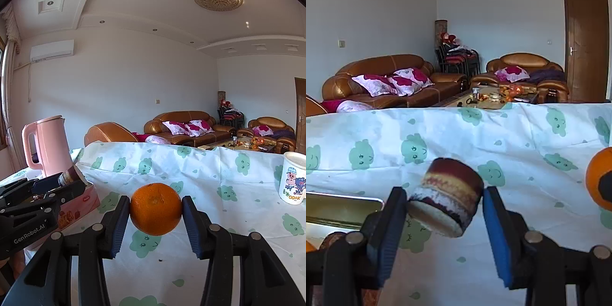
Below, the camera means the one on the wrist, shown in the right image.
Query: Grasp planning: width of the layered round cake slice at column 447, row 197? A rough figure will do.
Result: 0.03 m, roughly.
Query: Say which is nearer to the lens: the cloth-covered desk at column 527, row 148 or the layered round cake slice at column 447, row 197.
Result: The nearer one is the layered round cake slice.
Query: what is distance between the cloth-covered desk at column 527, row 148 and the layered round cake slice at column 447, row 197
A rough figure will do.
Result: That's roughly 0.34 m.
